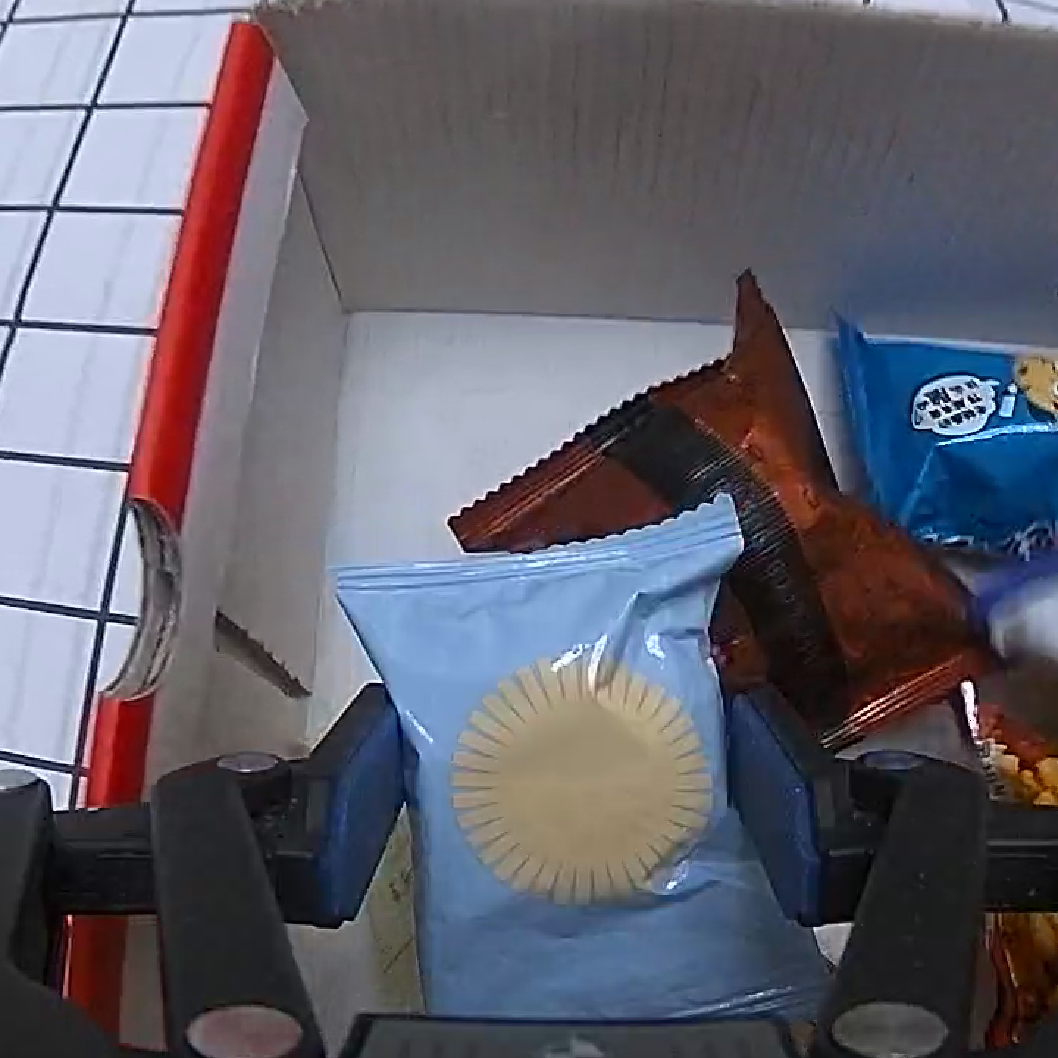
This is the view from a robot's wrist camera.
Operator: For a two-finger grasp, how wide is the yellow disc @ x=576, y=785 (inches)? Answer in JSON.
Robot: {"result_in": 1.3}
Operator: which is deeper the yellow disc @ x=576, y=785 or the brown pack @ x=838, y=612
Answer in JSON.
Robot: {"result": "brown pack"}
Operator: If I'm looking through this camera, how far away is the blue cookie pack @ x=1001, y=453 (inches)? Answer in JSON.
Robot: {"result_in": 8.7}
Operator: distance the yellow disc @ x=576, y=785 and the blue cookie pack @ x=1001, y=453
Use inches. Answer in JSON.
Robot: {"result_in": 5.0}
